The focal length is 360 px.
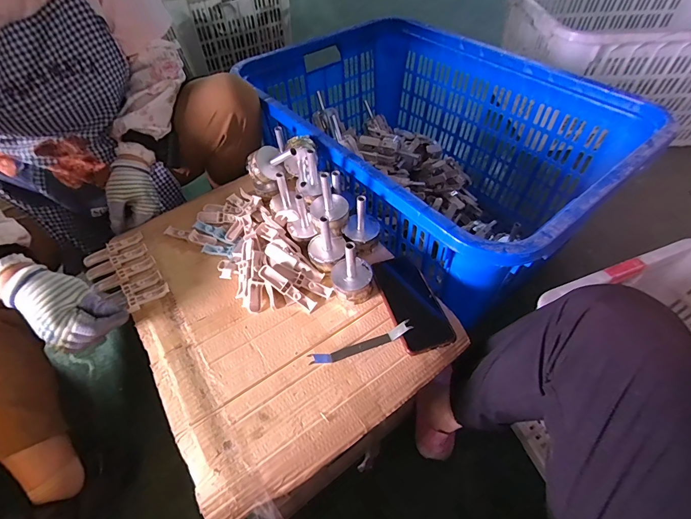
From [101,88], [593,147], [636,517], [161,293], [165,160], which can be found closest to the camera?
[636,517]

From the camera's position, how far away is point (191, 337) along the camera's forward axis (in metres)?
0.536

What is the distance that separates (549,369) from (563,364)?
0.023 metres

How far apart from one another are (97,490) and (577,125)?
120.0 cm

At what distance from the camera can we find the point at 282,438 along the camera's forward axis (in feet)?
1.460

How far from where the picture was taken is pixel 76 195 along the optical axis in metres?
0.719

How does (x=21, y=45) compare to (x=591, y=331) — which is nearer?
(x=591, y=331)

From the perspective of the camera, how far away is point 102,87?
0.642 m

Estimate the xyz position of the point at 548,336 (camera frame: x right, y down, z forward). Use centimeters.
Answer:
(23.2, 8.8, 41.6)

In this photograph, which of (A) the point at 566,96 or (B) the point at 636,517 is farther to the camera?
(A) the point at 566,96

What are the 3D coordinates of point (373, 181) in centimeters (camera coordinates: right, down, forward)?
(4.6, -12.8, 58.3)

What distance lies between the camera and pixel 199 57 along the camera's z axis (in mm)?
1538

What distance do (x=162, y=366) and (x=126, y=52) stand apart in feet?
1.884

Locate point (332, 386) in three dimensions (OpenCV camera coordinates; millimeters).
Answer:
(-17, 167, 482)

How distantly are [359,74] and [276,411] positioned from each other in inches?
40.31

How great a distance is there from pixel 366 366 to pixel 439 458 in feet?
1.002

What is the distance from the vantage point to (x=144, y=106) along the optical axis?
0.672 metres

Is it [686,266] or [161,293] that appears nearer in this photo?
[161,293]

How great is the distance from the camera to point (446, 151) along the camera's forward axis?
118.2 centimetres

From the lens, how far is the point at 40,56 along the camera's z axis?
564mm

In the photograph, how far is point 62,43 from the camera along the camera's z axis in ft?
1.891

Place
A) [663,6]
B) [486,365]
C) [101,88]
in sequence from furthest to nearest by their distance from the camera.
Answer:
1. [663,6]
2. [101,88]
3. [486,365]

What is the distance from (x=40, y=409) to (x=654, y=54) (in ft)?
5.394
